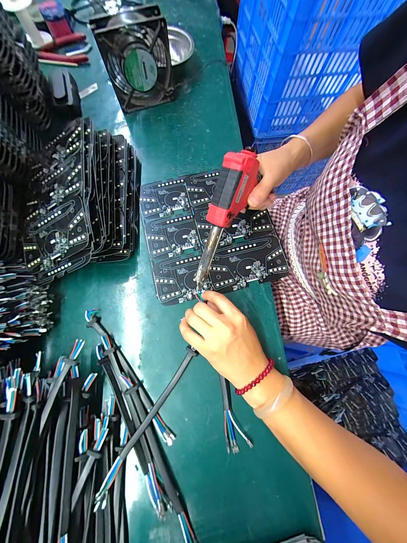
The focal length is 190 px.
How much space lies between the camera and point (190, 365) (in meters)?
0.278

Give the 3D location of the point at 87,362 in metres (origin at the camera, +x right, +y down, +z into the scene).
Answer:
(-0.172, 0.135, 0.283)

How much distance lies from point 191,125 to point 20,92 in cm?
30.4

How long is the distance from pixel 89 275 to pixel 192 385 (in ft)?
0.782

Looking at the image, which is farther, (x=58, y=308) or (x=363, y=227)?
(x=58, y=308)

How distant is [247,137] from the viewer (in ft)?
2.949

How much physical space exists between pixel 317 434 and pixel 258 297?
0.573ft

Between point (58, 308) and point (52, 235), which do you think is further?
point (58, 308)

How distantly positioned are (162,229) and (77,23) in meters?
0.587

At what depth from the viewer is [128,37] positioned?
320mm

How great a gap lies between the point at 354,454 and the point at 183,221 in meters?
0.384

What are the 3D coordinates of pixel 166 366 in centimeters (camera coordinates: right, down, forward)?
(-5.5, 13.9, 28.1)

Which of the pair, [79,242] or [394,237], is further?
[79,242]

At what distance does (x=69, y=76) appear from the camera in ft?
1.339

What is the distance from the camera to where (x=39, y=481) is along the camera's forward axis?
208mm

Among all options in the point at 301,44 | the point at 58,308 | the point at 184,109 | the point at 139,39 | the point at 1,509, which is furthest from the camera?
the point at 301,44

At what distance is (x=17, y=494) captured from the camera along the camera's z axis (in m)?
0.195

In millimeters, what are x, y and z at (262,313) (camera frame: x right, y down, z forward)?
(93, 66, 300)

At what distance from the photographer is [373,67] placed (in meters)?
0.266

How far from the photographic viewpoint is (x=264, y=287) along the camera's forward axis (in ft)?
1.018

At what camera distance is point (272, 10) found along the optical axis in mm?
580

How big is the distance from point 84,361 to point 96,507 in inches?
6.35

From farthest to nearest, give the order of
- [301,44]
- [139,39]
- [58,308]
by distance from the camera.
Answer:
[301,44], [139,39], [58,308]
